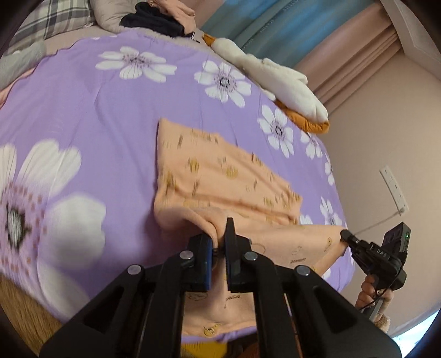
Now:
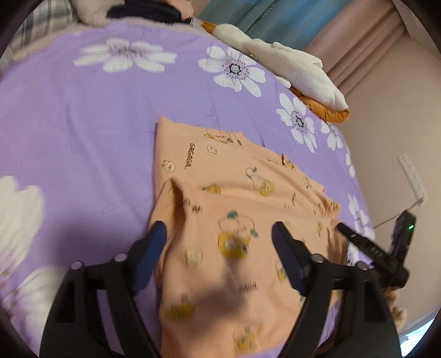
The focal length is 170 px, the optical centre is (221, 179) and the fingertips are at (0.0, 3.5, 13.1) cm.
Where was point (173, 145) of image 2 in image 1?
[168, 136]
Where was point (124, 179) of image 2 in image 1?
[137, 155]
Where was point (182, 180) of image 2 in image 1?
[173, 158]
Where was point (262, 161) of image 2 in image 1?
[232, 155]
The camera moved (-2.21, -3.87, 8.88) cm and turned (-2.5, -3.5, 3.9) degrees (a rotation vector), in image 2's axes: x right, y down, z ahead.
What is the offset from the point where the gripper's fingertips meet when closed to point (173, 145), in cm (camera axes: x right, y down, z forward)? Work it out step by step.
Match in image 1: (168, 136)
Lens distortion: too large to triangulate
Depth by eye: about 16.7 cm
Right of the camera: about -4.9 cm
Down from the camera: about -3.6 cm
From the fingertips = (right, down, depth) - fingertips = (-4.9, -3.6, 16.7) - (0.0, 3.5, 13.1) = (-4.9, -7.1, 3.6) cm
Would closing now pinch that exact spot? no
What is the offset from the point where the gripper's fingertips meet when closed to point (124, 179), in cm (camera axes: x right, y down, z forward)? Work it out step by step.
Match in image 1: (137, 155)
Lens distortion: too large to triangulate
Depth by eye: about 13.6 cm
Right of the camera: about -8.8 cm
Down from the camera: about 0.0 cm
From the fingertips = (right, down, depth) - fingertips = (-8.8, 0.0, 13.6) - (0.0, 3.5, 13.1) = (-8.8, -3.5, 0.5) cm
Would closing now pinch that exact spot? no
